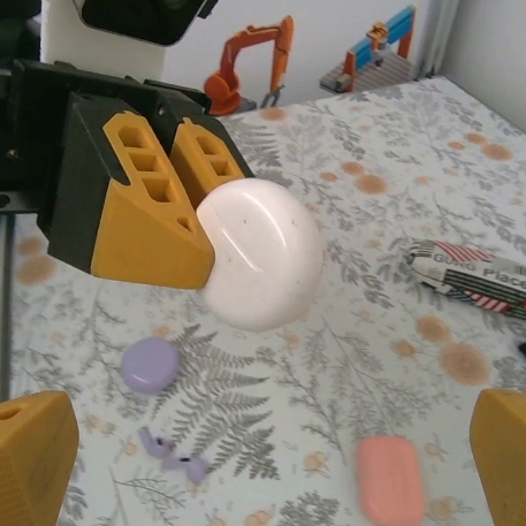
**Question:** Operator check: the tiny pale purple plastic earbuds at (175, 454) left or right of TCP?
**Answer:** Confirmed: left.

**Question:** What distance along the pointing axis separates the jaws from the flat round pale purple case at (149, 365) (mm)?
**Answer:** 235 mm in the pointing direction.

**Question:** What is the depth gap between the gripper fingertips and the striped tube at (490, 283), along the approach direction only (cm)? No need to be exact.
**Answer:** 30 cm in the pointing direction.

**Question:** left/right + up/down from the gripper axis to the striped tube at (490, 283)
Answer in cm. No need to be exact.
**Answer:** Aligning the claw with the striped tube at (490, 283) in gripper coordinates takes 21 cm to the right and 15 cm down.

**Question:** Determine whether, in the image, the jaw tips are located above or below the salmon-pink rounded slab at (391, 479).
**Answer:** In the image, the jaw tips are above the salmon-pink rounded slab at (391, 479).

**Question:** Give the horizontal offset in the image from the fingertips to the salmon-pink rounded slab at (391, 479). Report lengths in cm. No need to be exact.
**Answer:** Looks like 8 cm to the right.

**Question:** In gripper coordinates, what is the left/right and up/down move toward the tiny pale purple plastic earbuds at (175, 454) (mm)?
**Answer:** Move the gripper 75 mm to the left and 225 mm down.

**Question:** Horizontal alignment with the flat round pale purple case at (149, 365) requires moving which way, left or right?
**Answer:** The flat round pale purple case at (149, 365)? left.

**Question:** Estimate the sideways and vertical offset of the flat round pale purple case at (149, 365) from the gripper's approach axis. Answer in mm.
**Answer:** The sideways and vertical offset from the gripper's axis to the flat round pale purple case at (149, 365) is 106 mm to the left and 189 mm down.

